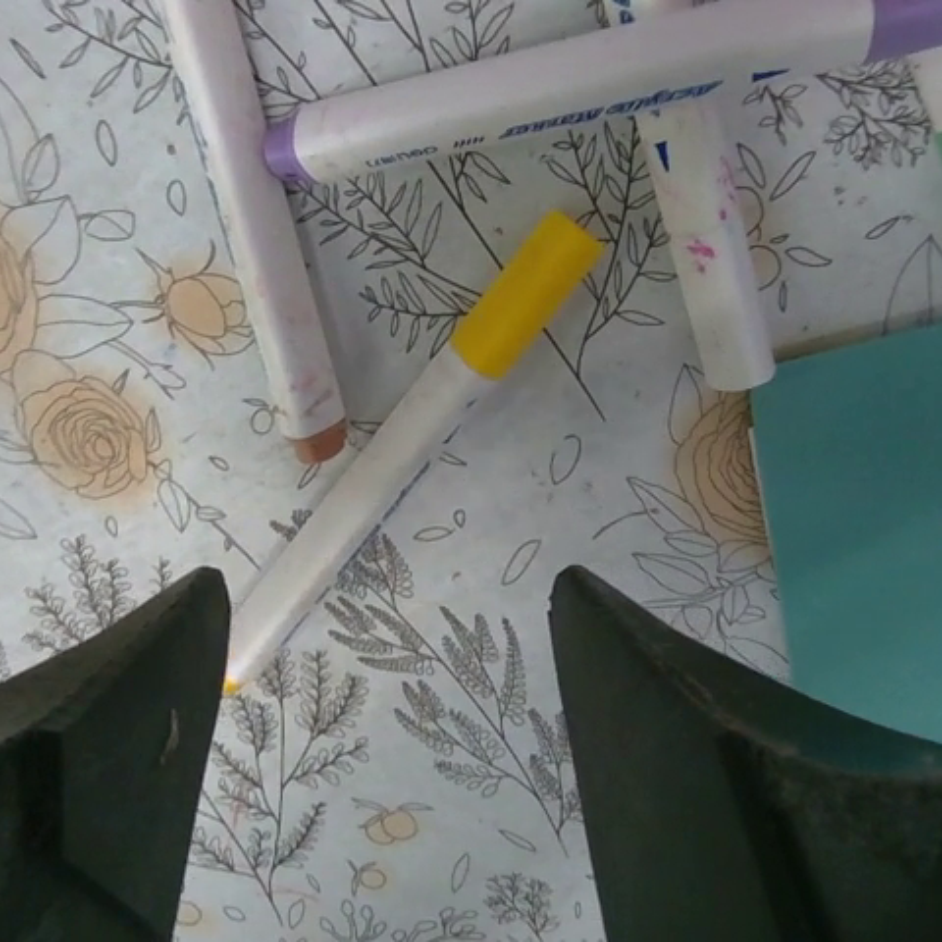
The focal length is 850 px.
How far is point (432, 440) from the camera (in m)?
0.163
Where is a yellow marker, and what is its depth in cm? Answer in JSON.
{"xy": [548, 265], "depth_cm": 14.7}
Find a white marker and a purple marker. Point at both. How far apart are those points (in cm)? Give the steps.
White marker: at (209, 44), depth ≈ 13.9 cm
Purple marker: at (613, 73), depth ≈ 12.4 cm
Offset in the image plane ≈ 6.4 cm
Depth offset = 13.9 - 12.4 = 1.5 cm
Straight-line distance = sqrt(offset in the image plane^2 + depth offset^2) = sqrt(6.4^2 + 1.5^2) = 6.6 cm
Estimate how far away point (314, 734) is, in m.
0.203
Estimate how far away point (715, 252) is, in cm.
14.2
